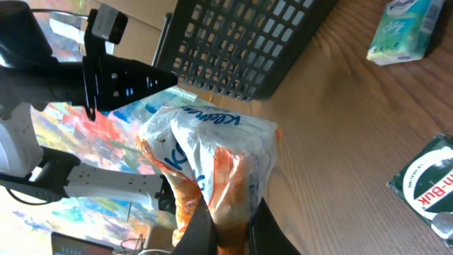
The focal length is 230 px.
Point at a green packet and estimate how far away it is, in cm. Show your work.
Position in the image: (409, 18)
Edges: (380, 20), (428, 39)
Size in pixels = sqrt((428 - 380)**2 + (39 - 20)**2) = 52 px
True size ~ 5.6 cm
Depth = focal length * true size / size in pixels = 230 * 5.6 / 52 = 24.8 cm
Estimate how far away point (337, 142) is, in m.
0.314
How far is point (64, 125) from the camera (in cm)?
108.7
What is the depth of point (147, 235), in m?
1.560
